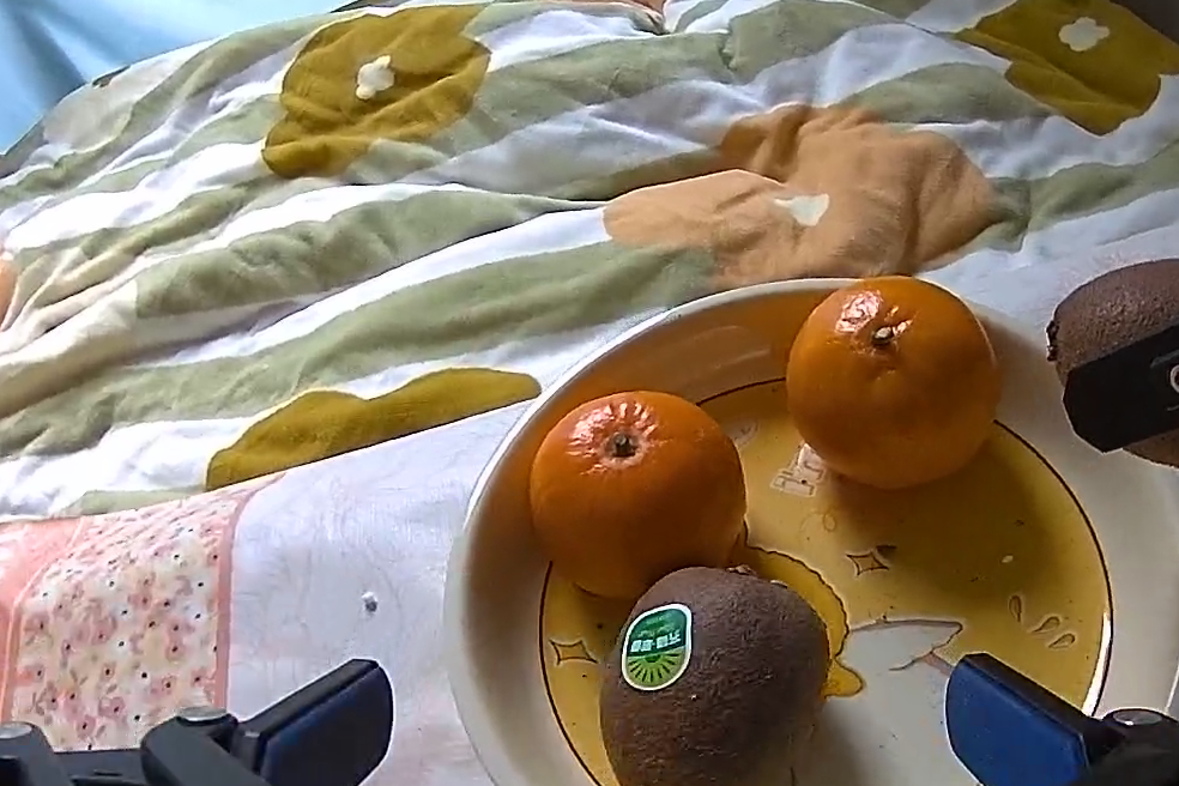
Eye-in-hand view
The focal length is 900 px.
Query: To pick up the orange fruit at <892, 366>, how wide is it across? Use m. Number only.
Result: 0.060
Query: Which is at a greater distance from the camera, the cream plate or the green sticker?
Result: cream plate
